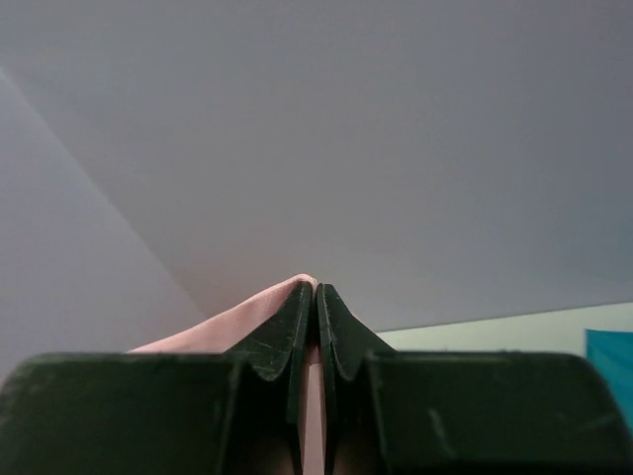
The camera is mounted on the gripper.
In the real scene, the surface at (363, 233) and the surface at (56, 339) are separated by 26.3 inches, point to point.
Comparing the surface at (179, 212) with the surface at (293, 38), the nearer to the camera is the surface at (293, 38).
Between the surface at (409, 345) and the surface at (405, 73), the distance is 22.5 inches.
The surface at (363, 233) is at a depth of 32.1 inches.
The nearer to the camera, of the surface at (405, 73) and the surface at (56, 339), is the surface at (405, 73).
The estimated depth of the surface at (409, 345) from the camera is 34.4 inches.
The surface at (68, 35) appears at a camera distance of 28.7 inches.
